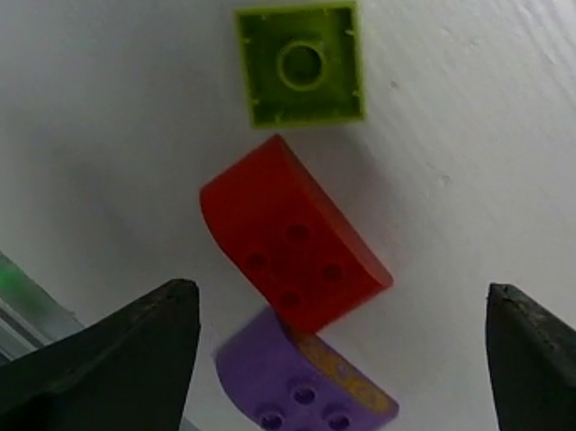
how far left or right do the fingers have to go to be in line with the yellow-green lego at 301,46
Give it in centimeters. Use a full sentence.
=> The side-to-side move that centers the gripper on the yellow-green lego at 301,46 is 1.1 centimeters left.
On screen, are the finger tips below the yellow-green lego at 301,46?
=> Yes.
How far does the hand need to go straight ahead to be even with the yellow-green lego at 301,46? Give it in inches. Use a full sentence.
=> To be level with the yellow-green lego at 301,46, the gripper must still advance 2.5 inches.
